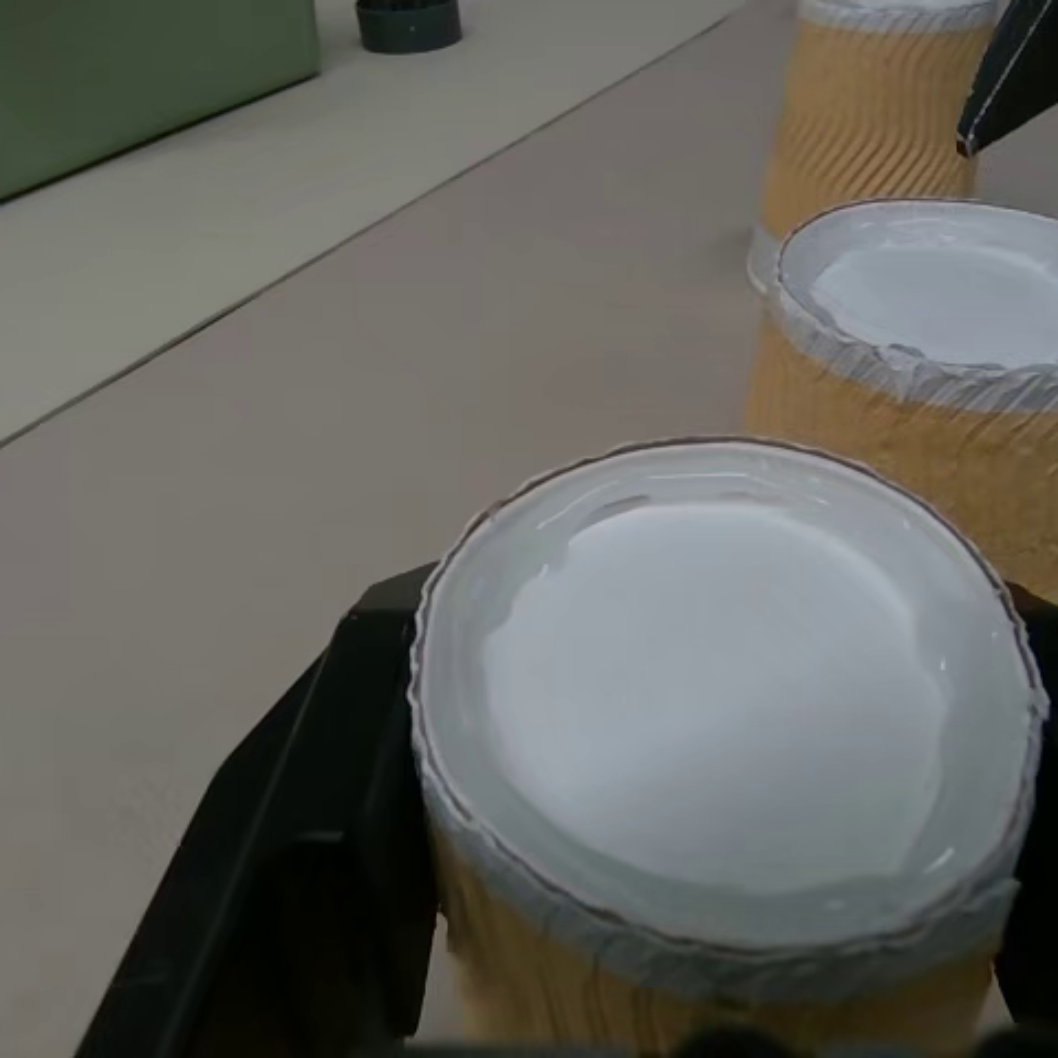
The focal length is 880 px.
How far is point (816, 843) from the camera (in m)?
0.059
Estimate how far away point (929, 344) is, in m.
0.112
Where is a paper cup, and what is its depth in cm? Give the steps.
Pixel: (728, 699)
Edge pixels: (415, 748), (1037, 743)
Apparent size = sqrt((1037 - 415)^2 + (748 - 743)^2) = 622 px
Physical size ≈ 4.4 cm
Distance = focal length * physical size / apparent size = 880 * 4.4 / 622 = 6.2 cm
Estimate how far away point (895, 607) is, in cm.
6.9
